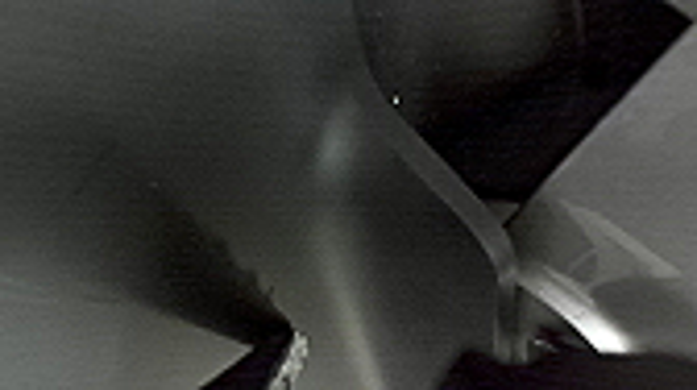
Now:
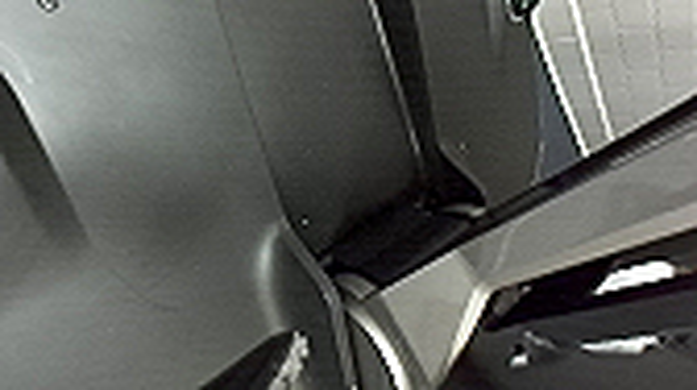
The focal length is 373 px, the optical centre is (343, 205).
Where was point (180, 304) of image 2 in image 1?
[118, 286]
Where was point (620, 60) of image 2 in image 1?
out of view
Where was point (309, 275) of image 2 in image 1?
[441, 204]
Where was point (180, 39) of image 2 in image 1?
out of view
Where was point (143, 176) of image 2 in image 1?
out of view
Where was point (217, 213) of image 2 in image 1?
[200, 30]
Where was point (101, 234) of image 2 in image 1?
out of view
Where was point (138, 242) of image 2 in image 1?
out of view
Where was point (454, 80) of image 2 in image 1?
out of view
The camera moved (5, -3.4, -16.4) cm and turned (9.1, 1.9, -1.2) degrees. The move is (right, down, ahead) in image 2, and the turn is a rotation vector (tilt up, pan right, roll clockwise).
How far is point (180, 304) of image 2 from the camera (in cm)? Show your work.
In image 1: (118, 286)
Lens distortion: small
With the camera's turn undone = (118, 286) rotated by (-9.1, -1.9, 1.2) degrees = (87, 348)
Parallax in x = 87 - 180 = -93 px
Pixels from centre = 87 - 343 = -256 px
Depth = (focal length * move right - pixels from centre * move ahead) / parallax = (373 * 5 - (-256) * (-16.4)) / (-93) = (1865 - 4198.4) / (-93) = -2333.4 / (-93) = 25.1 cm
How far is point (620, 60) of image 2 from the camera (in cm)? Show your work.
In image 1: out of view, so can't triangulate
Depth by eye ≈ 91.7 cm
